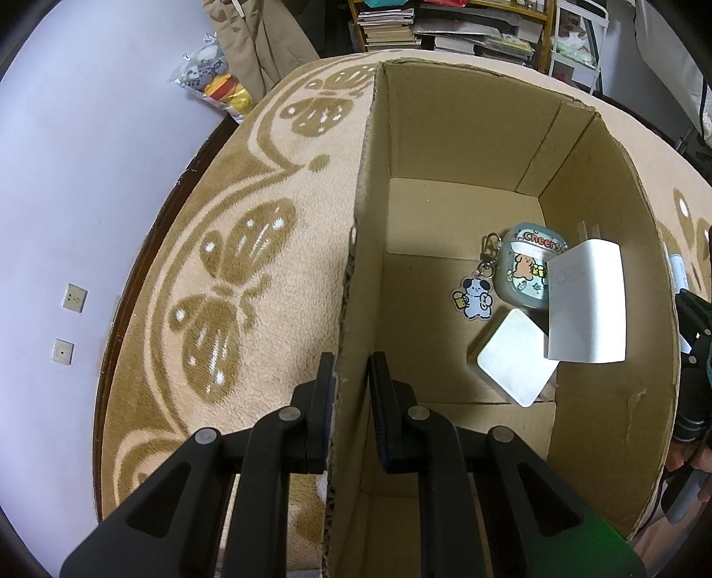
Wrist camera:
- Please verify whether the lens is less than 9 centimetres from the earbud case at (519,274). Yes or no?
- no
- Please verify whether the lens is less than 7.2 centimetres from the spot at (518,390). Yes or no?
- no
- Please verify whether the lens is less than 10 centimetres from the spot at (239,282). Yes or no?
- no
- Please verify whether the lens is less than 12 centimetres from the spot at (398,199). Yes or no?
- no
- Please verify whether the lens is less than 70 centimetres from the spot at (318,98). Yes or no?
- yes
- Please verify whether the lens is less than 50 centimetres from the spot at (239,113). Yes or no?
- no
